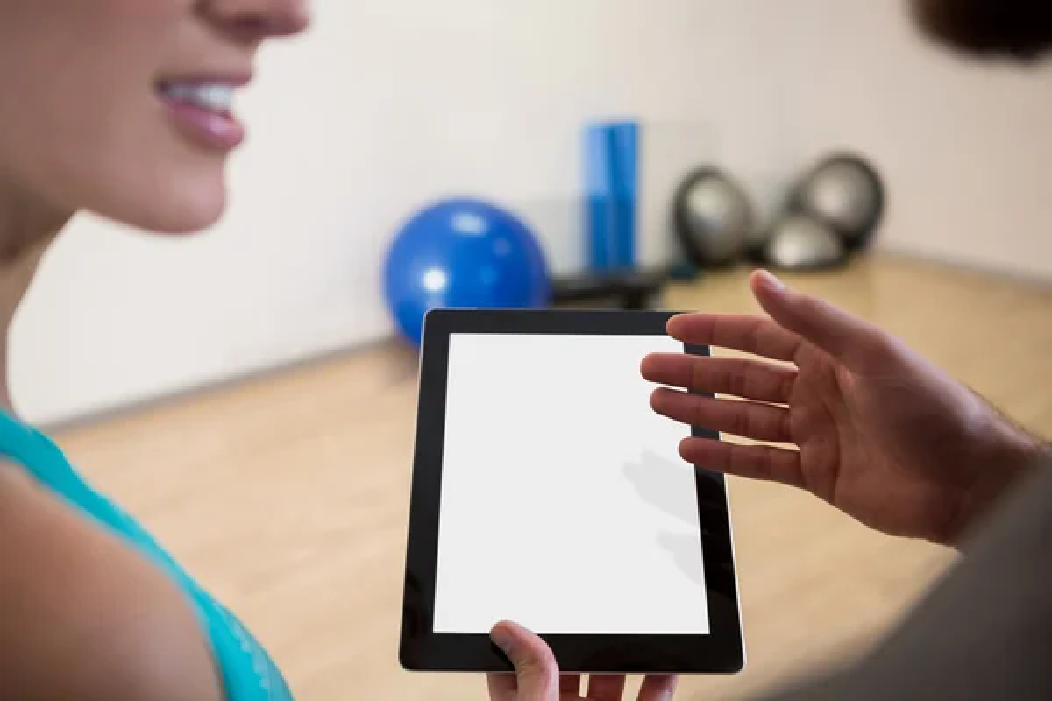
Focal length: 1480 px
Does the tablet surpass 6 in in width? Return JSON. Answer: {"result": true}
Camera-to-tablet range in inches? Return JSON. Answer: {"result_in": 35.4}
